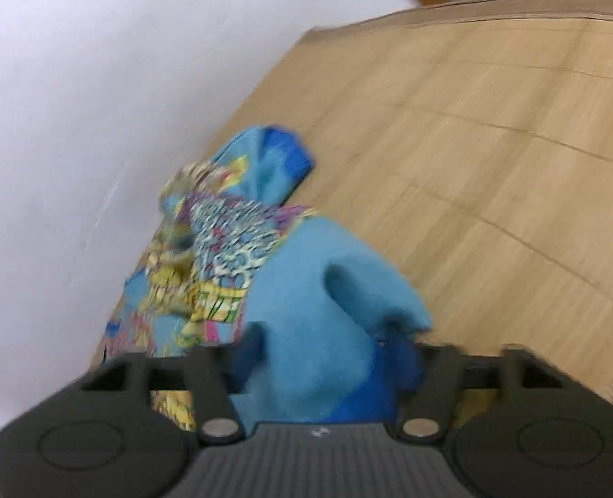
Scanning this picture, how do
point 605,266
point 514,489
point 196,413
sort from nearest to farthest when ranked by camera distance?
point 514,489 < point 196,413 < point 605,266

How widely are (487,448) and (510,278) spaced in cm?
10.8

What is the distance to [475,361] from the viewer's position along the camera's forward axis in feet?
0.277

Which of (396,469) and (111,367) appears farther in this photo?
(111,367)

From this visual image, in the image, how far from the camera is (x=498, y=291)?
13.6 cm

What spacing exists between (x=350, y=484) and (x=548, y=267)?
129 mm

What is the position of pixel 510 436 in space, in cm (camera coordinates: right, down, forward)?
(3.8, 3.4, 4.8)

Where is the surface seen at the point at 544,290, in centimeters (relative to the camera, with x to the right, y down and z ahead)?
(10.0, 1.5, 11.8)

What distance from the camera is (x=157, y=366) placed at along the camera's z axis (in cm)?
8.6

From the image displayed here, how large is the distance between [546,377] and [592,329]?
48mm

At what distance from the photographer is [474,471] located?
0.139 ft

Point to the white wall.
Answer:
[63, 100]

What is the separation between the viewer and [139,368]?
8.1 cm

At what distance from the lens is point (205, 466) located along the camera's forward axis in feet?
0.153

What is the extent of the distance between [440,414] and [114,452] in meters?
0.065

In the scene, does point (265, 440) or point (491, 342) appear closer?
point (265, 440)

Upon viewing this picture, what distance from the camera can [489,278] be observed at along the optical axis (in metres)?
0.143

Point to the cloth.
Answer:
(316, 312)

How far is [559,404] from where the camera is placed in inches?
2.12
